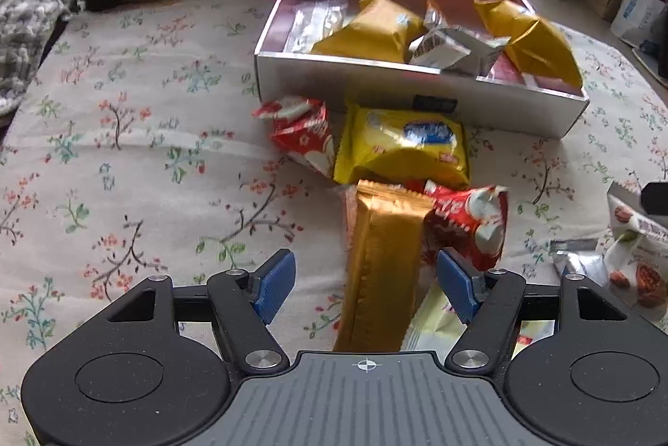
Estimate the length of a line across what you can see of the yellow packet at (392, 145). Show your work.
Actual size ~ 8.1 cm
Opposite edges: (340, 143), (466, 150)
Size in the image = sqrt((466 - 340)**2 + (150 - 143)**2) = 126 px
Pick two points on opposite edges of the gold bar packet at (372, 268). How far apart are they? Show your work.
Actual size ~ 3.6 cm
Opposite edges: (346, 265), (419, 275)
Size in the image = sqrt((419 - 346)**2 + (275 - 265)**2) = 74 px
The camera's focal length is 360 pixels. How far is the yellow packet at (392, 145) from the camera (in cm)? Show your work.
Distance = focal length * actual size / size in the image = 360 * 8.1 / 126 = 23.1 cm
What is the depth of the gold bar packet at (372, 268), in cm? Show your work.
Distance = focal length * actual size / size in the image = 360 * 3.6 / 74 = 17.5 cm
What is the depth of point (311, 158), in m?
0.207
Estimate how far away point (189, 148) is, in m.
0.217
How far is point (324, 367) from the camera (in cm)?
5.9
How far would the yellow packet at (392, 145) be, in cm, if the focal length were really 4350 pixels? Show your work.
Distance = focal length * actual size / size in the image = 4350 * 8.1 / 126 = 279.6 cm
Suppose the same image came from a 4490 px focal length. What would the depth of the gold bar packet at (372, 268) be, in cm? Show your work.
Distance = focal length * actual size / size in the image = 4490 * 3.6 / 74 = 218.4 cm
